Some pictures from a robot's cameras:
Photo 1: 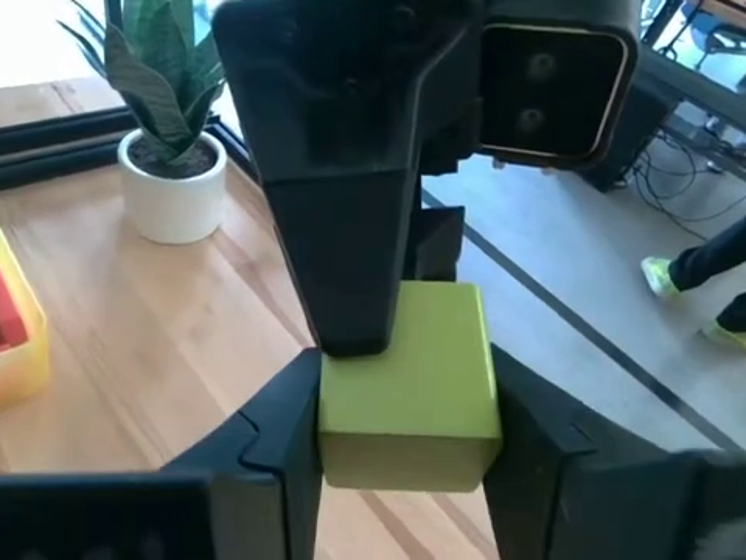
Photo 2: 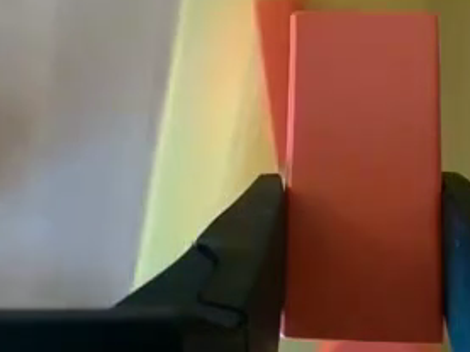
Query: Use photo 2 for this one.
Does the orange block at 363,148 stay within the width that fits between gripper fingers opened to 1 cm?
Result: no
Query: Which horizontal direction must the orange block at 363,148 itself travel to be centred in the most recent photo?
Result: left
